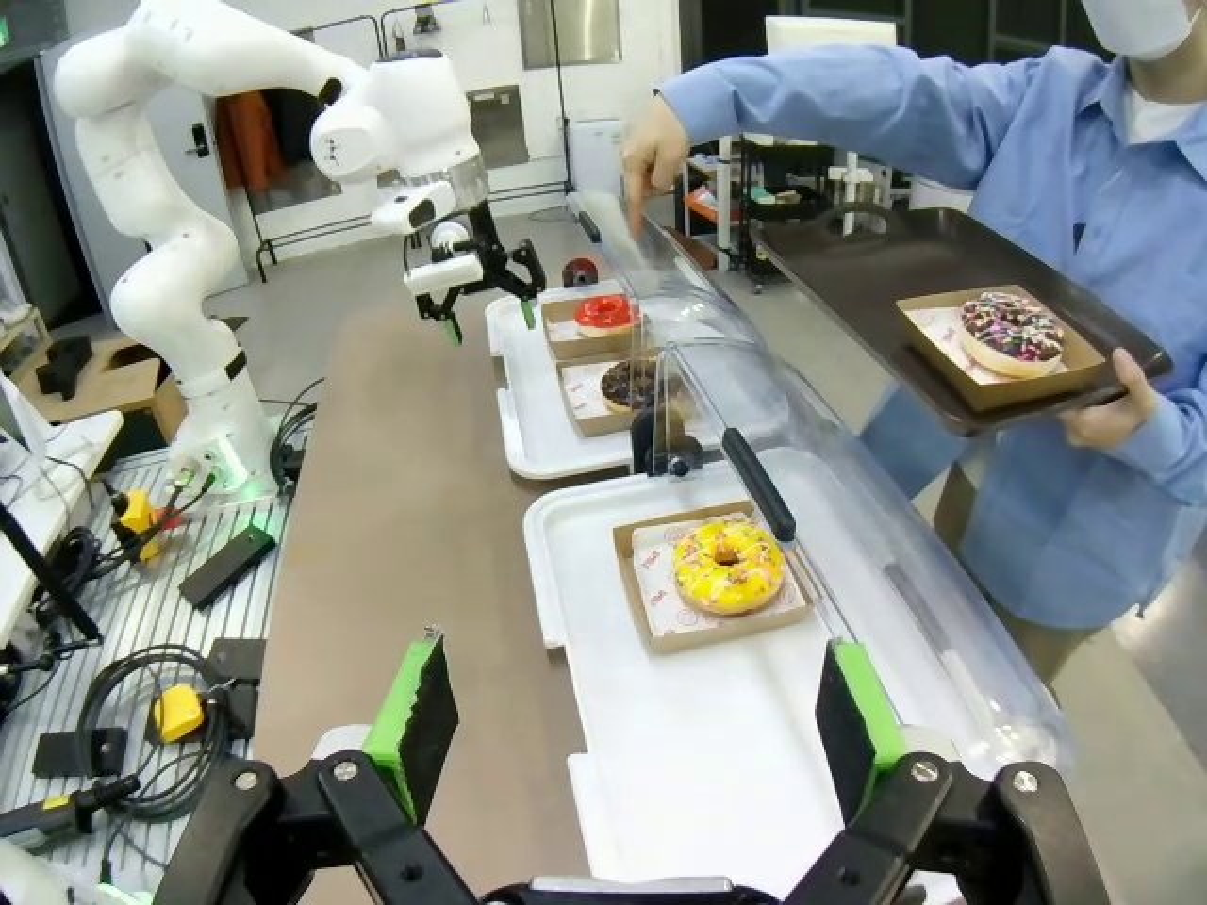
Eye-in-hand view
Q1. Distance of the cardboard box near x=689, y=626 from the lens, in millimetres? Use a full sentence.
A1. Along the camera's viewing axis, the cardboard box near x=689, y=626 is 540 millimetres out.

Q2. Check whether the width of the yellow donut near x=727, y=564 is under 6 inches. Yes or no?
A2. Yes

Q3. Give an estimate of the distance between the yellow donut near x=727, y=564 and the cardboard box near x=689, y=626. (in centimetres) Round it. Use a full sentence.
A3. A string stretched from the yellow donut near x=727, y=564 to the cardboard box near x=689, y=626 would measure 6 centimetres.

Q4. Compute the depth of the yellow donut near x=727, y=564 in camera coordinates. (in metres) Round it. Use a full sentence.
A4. The z-distance from the camera to the yellow donut near x=727, y=564 is 0.56 metres.

